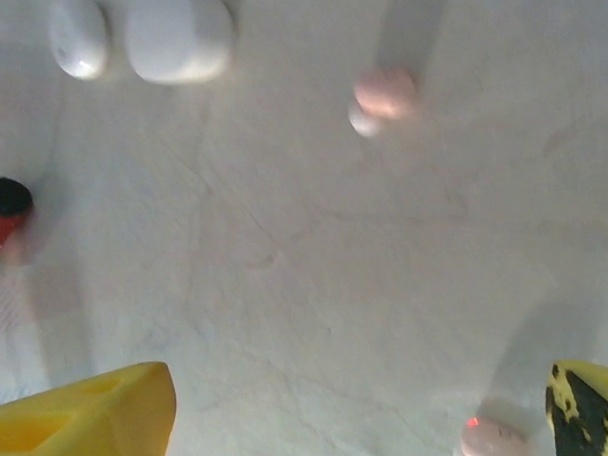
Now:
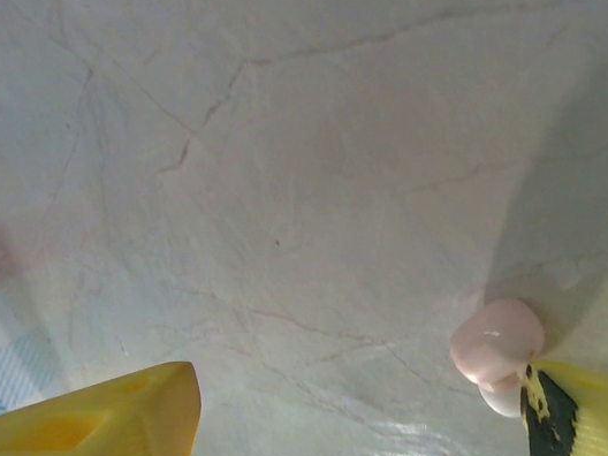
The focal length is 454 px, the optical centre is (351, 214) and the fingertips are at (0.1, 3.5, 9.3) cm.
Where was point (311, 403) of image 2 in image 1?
[333, 455]
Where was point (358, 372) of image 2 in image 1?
[374, 431]
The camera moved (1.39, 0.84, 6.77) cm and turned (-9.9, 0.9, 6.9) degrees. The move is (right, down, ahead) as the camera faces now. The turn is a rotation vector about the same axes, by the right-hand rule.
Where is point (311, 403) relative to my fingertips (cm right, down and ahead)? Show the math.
Match in image 1: (333, 455)
Lens distortion: small
With the camera's turn undone = (333, 455) rotated by (9.9, -0.9, -6.9) degrees = (350, 363)
Disparity in y = 363 - 403 = -40 px
Pixels from centre = 363 - 214 = 149 px
Depth = (focal length * move down - pixels from centre * move ahead) / disparity = (454 * 0.84 - 149 * 6.77) / (-40) = (381.36 - 1008.73) / (-40) = -627.37 / (-40) = 15.7 cm
Right of the camera = (x - centre x) * depth / focal length = (311 - 351) * 15.7 / 454 = -1.4 cm
Down from the camera = (y - centre y) * depth / focal length = (403 - 214) * 15.7 / 454 = 6.5 cm
From the fingertips = (right, down, depth) - fingertips = (-1.4, 6.5, 15.7) - (0.1, 3.5, 9.3) = (-1.5, 3.0, 6.4) cm
Between the fingers? no
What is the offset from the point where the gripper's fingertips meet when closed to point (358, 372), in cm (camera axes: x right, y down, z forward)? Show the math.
Match in image 1: (374, 431)
Lens distortion: small
With the camera's turn undone = (374, 431) rotated by (9.9, -0.9, -6.9) degrees = (385, 338)
Disparity in y = 338 - 372 = -34 px
Pixels from centre = 338 - 214 = 124 px
Depth = (focal length * move down - pixels from centre * move ahead) / disparity = (454 * 0.84 - 124 * 6.77) / (-34) = (381.36 - 839.48) / (-34) = -458.12 / (-34) = 13.5 cm
Right of the camera = (x - centre x) * depth / focal length = (358 - 351) * 13.5 / 454 = 0.2 cm
Down from the camera = (y - centre y) * depth / focal length = (372 - 214) * 13.5 / 454 = 4.7 cm
From the fingertips = (right, down, depth) - fingertips = (0.2, 4.7, 13.5) - (0.1, 3.5, 9.3) = (0.1, 1.2, 4.2) cm
Between the fingers? no
